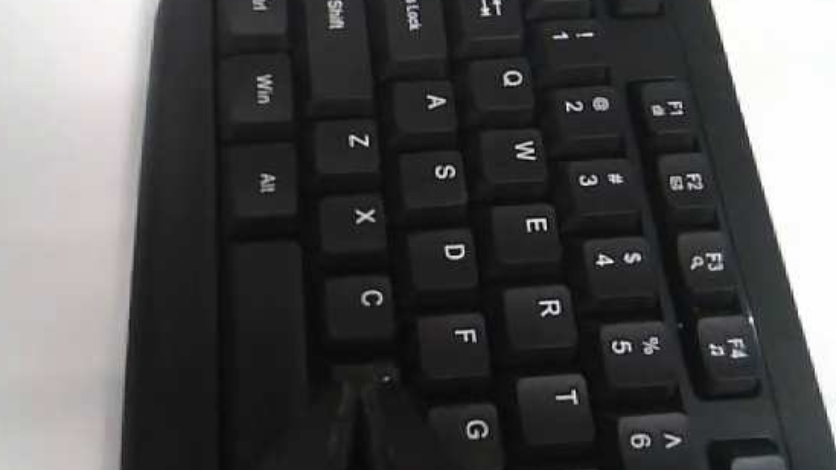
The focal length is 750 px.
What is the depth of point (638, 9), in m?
0.188
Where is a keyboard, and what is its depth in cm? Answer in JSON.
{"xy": [456, 172], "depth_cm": 17.0}
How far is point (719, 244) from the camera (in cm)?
16.6
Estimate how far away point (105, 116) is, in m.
0.192
